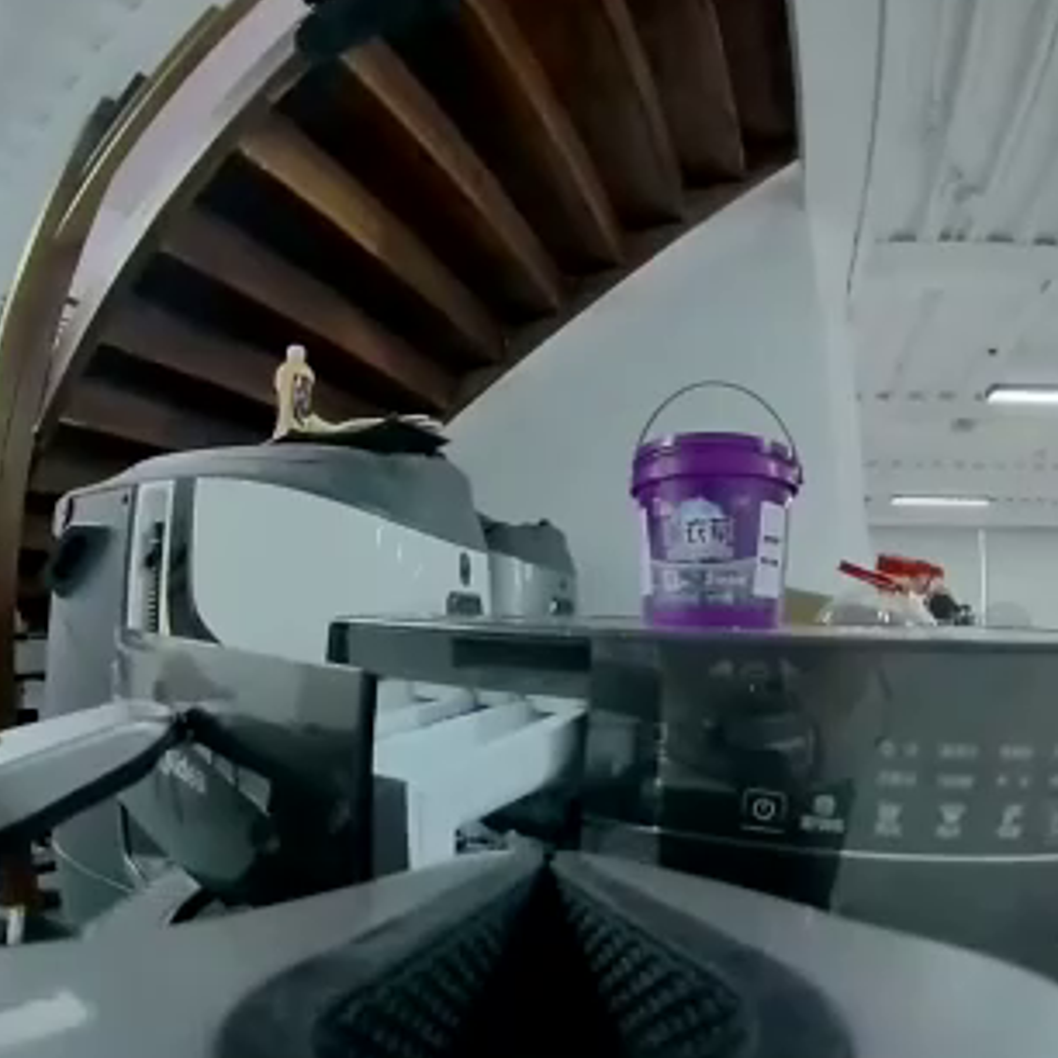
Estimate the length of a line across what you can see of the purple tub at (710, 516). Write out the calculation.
Physical size ≈ 13.6 cm
Opposite edges: (640, 515), (787, 535)
Apparent size = √((787 - 640)² + (535 - 515)²) = 148 px
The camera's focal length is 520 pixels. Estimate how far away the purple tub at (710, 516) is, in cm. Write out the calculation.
Distance from the camera = focal length × physical size / apparent size = 520 × 13.6 / 148 = 47.8 cm
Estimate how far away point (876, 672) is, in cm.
19.8
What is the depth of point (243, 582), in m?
0.561
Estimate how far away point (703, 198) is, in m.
1.570
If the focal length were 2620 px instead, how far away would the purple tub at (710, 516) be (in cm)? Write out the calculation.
Distance from the camera = focal length × physical size / apparent size = 2620 × 13.6 / 148 = 240.8 cm
